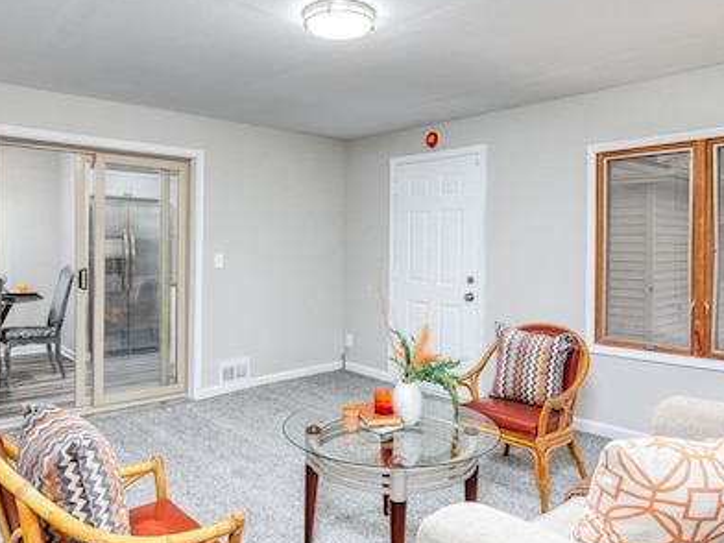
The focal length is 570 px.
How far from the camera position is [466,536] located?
4.11 ft

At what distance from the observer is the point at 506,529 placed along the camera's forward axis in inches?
49.8

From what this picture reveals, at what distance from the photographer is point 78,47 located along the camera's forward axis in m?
2.96

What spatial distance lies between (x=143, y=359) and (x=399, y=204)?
2.59 m

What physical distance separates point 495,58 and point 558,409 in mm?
1927

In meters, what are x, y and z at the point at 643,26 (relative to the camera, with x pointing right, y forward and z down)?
(1.34, 2.78, -1.18)

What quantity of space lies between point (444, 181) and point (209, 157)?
198 cm

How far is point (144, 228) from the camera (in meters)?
4.52

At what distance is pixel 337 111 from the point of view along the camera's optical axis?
4466 mm

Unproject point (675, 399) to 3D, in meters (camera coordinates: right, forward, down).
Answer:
(1.20, 2.29, 0.49)

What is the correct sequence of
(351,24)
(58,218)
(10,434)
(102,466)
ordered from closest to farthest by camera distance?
(102,466), (351,24), (10,434), (58,218)

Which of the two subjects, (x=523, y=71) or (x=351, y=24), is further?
(x=523, y=71)

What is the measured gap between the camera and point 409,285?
516 cm

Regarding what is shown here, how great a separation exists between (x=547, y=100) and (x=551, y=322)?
62.4 inches

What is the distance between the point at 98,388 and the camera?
14.1 feet

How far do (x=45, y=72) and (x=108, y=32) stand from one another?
0.92 meters

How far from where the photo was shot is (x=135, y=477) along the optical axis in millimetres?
1791

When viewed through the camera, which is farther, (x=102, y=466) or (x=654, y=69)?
(x=654, y=69)

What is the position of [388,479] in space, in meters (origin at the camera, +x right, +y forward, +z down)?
(0.09, 2.12, 0.75)

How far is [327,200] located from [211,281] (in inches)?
58.5

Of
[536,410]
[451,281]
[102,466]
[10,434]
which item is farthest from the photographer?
[451,281]

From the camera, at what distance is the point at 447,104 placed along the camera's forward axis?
13.9 feet
